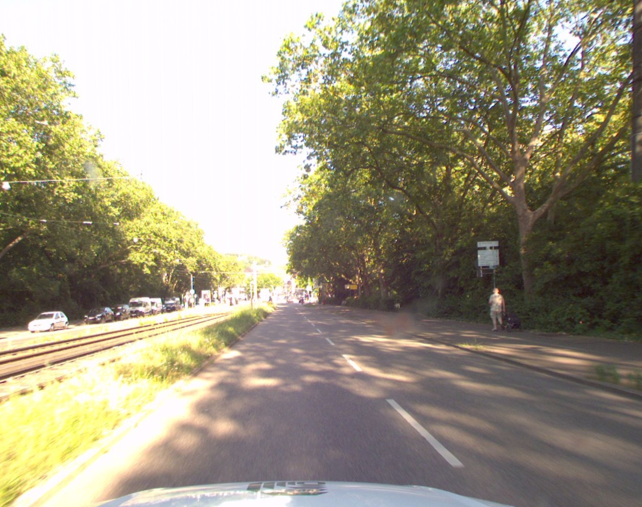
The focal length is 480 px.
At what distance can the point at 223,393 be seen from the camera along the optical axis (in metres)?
7.57

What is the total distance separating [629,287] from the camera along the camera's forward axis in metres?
14.7

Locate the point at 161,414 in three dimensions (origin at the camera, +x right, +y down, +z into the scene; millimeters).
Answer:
(-2170, 2139, 6143)

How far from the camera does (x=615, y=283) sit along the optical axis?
1481 cm

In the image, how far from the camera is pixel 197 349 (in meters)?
12.0

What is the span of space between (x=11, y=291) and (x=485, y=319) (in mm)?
38706

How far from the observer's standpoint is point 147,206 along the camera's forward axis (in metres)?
59.3

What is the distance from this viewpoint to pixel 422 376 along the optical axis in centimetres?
932

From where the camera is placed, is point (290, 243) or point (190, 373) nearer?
point (190, 373)

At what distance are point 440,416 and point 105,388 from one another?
4387 millimetres

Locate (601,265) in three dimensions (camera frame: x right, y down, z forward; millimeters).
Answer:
(9054, 468, 16568)

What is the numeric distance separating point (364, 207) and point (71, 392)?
39274 millimetres

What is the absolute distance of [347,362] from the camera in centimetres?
1127

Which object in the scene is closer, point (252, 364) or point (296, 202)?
point (252, 364)

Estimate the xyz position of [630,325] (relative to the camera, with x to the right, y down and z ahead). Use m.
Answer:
(8.90, 2.14, 14.67)

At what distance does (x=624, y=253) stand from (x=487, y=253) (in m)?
9.53

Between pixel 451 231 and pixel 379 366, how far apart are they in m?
20.0

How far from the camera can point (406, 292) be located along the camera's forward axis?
2140 inches

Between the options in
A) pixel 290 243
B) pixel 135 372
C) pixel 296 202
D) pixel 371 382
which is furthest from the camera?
pixel 290 243

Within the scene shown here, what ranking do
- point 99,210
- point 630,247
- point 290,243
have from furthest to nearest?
point 290,243, point 99,210, point 630,247

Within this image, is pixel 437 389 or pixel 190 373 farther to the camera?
pixel 190 373

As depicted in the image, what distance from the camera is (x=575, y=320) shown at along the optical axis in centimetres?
1704

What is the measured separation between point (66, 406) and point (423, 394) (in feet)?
16.5
